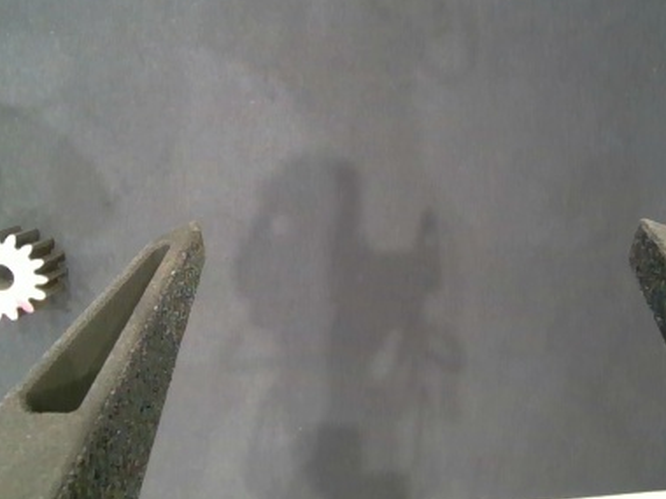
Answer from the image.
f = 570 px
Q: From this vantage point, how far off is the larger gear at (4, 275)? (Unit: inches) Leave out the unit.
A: 13.1
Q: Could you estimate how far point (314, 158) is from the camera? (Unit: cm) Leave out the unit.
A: 35.3
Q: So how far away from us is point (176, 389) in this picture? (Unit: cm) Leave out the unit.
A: 37.1
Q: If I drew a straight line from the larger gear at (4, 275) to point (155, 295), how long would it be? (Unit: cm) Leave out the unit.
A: 27.6
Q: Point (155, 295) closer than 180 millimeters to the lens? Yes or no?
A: yes
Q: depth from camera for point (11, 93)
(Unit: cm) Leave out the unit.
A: 33.5
